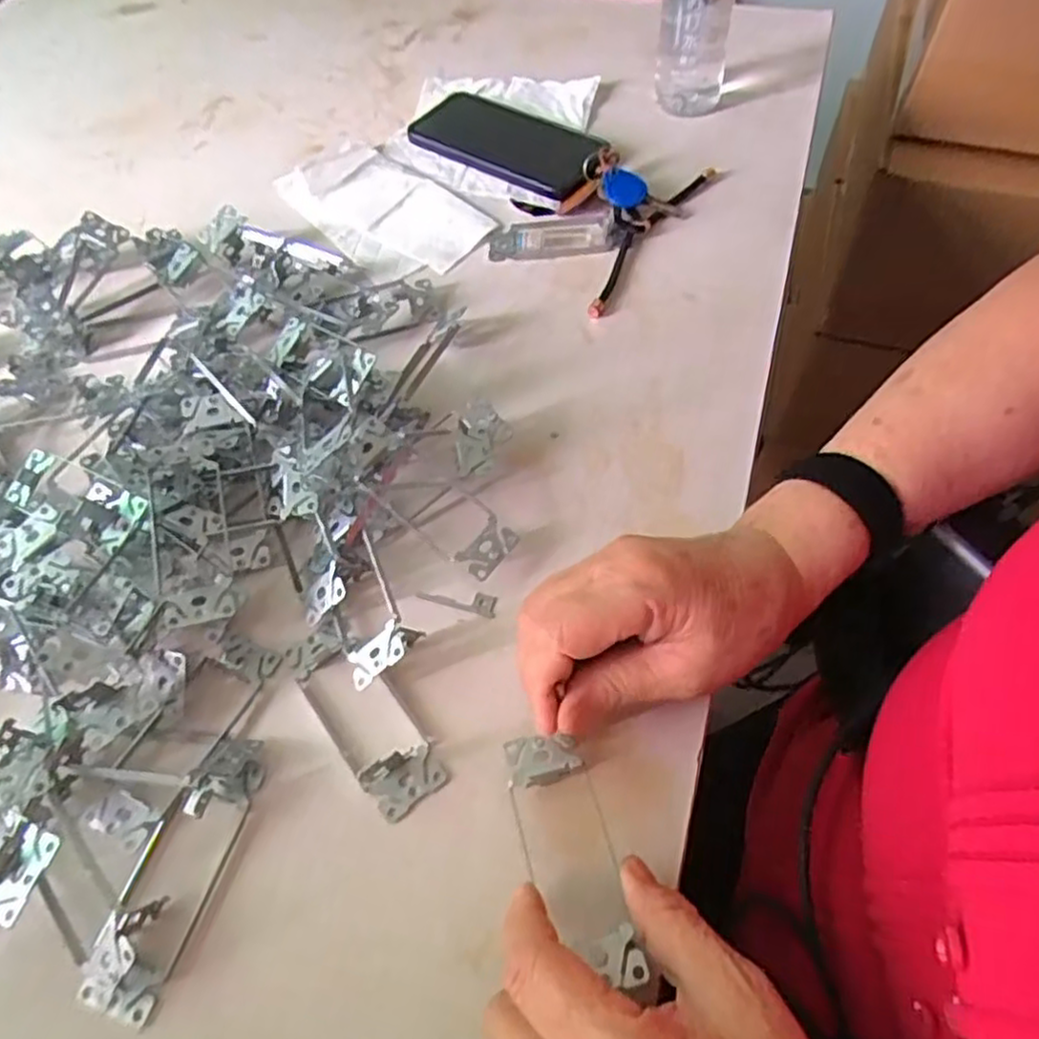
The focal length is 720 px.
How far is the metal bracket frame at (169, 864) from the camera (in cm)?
30.8
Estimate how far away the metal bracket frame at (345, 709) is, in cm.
34.5
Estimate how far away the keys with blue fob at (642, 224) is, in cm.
53.5
